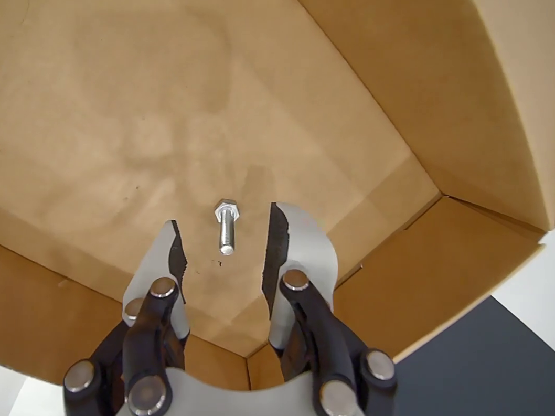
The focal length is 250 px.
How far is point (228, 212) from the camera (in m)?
0.144
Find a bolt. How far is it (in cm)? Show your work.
Location: (226, 225)
Opposite edges: (225, 199), (231, 254)
Apparent span = √((231 - 225)² + (254 - 199)²) = 55 px
Actual span ≈ 3.2 cm
Depth = focal length · actual span / apparent span = 250 · 3.2 / 55 = 14.5 cm
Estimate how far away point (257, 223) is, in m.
0.159
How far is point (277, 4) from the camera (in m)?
0.107
